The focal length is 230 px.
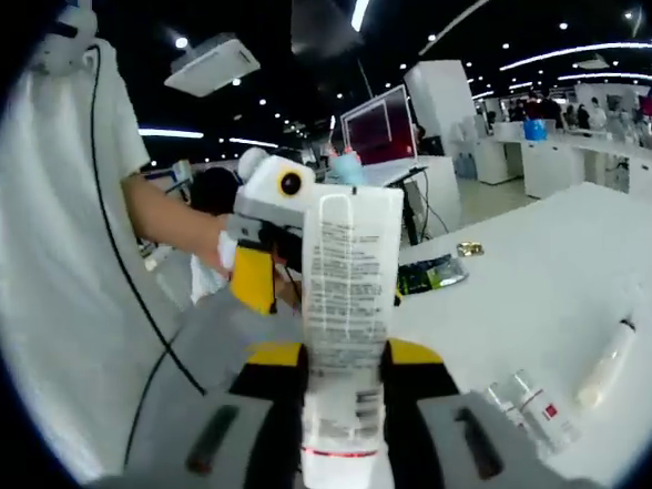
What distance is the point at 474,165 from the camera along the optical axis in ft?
10.457

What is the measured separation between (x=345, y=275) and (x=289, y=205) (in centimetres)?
13.5

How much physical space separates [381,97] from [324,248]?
712 mm

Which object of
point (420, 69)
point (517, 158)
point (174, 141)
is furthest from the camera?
point (174, 141)

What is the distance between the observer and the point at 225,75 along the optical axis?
2.168 m

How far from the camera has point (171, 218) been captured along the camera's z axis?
0.843 feet

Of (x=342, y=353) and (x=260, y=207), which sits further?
(x=260, y=207)

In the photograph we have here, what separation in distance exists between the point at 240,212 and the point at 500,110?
562.0 centimetres

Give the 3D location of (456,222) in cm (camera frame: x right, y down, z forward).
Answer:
(125.8, -21.2, 199.6)

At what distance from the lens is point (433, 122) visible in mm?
3569

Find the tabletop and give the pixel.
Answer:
(550, 267)

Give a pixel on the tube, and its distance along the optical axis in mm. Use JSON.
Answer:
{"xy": [345, 322], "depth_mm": 99}

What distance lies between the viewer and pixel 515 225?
0.462m

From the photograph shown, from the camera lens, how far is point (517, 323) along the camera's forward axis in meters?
0.237

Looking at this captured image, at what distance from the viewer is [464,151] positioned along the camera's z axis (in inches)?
131.24

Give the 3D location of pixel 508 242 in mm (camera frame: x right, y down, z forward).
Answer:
(418, -3, 416)

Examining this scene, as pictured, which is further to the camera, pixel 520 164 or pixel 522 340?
pixel 520 164

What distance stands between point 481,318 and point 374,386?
28.5 centimetres

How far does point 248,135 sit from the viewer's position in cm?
501.4

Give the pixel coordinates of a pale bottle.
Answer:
(608,362)
